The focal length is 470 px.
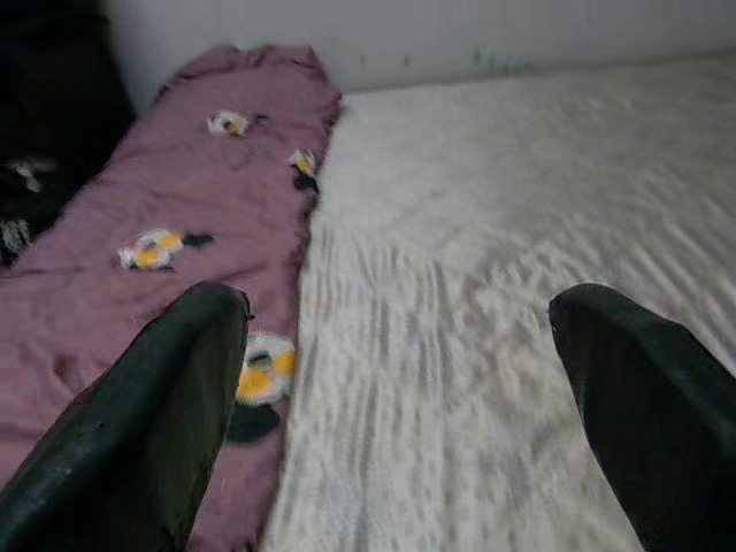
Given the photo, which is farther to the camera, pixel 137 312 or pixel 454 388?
pixel 137 312

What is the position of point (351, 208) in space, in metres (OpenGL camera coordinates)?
(-0.029, 0.105, -0.783)

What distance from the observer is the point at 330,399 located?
1.570 ft

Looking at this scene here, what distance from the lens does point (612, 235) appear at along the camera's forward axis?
0.639 meters

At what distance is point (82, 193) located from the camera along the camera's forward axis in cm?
91.4

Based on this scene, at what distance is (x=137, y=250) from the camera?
2.350ft

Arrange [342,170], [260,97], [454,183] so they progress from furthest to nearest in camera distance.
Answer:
[260,97], [342,170], [454,183]

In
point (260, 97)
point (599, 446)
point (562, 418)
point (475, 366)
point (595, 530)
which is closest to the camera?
point (599, 446)

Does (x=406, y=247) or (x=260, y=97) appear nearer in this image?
(x=406, y=247)

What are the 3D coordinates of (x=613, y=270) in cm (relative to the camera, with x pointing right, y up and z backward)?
(30.4, 0.1, -58.0)

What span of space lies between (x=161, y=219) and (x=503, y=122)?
27.99 inches

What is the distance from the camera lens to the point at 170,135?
1.038m

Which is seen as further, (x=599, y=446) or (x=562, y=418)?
(x=562, y=418)

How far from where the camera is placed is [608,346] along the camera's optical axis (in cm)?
8.2

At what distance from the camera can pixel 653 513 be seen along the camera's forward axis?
0.234 feet

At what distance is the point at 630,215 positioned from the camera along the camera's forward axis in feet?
2.202

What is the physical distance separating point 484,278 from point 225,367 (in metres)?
0.539

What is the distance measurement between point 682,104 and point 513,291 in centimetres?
72.6

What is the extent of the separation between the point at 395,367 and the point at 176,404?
1.465 ft

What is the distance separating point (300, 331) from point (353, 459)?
18.3 cm

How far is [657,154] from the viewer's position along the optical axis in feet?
2.654

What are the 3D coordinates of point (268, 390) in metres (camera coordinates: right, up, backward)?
(-0.101, -0.120, -0.475)

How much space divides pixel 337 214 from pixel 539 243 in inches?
12.63
